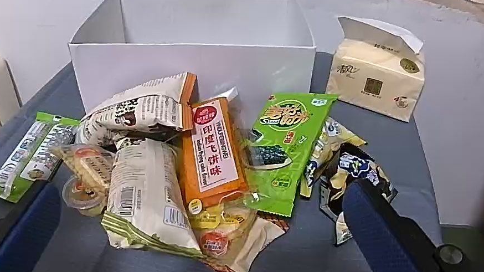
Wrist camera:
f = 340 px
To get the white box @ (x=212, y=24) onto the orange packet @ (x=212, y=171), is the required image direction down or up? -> down
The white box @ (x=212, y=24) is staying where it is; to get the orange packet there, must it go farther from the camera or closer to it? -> farther
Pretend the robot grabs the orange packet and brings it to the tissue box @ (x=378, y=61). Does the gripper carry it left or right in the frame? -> right
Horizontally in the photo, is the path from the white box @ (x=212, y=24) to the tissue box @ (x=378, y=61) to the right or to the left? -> right
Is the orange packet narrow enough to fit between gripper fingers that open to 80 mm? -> Yes.
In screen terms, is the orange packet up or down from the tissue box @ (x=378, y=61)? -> down
